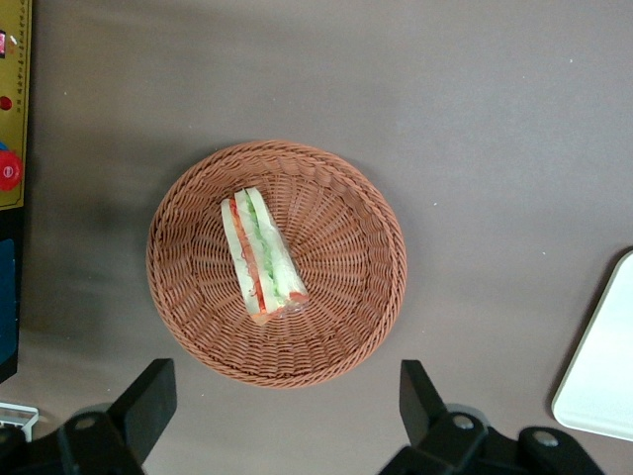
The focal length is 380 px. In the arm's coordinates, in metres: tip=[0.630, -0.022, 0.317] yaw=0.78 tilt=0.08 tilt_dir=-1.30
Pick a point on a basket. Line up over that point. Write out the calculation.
Basket: at (345, 327)
Spot straight below the gripper: (317, 226)
Offset right in the picture ≈ 0.033 m
Offset up in the picture ≈ -0.126 m
Picture right, in the arm's axes = (cos(yaw), sin(yaw)) = (cos(0.78), sin(0.78)) = (0.711, 0.703)
Picture up, in the arm's axes = (-sin(yaw), cos(yaw)) = (-0.703, 0.711)
Move = offset right × picture right + offset up × picture up = 0.033 × (0.711, 0.703) + (-0.126) × (-0.703, 0.711) = (0.112, -0.066) m
Target = tip + move = (0.630, -0.022) + (0.112, -0.066) = (0.742, -0.088) m
Distance to move = √(0.112² + (-0.066)²) = 0.130 m
Lined up before moving (within 0.02 m)? 0.130 ≥ 0.02, so no
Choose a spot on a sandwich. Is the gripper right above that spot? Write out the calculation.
Sandwich: at (261, 255)
Spot straight below the gripper: (317, 226)
Offset right in the picture ≈ -0.056 m
Offset up in the picture ≈ -0.017 m
Picture right, in the arm's axes = (cos(yaw), sin(yaw)) = (cos(0.78), sin(0.78)) = (0.711, 0.703)
Picture up, in the arm's axes = (-sin(yaw), cos(yaw)) = (-0.703, 0.711)
Move = offset right × picture right + offset up × picture up = -0.056 × (0.711, 0.703) + (-0.017) × (-0.703, 0.711) = (-0.028, -0.051) m
Target = tip + move = (0.630, -0.022) + (-0.028, -0.051) = (0.602, -0.073) m
Distance to move = √((-0.028)² + (-0.051)²) = 0.058 m
Lined up (within 0.02 m)? 0.058 ≥ 0.02, so no
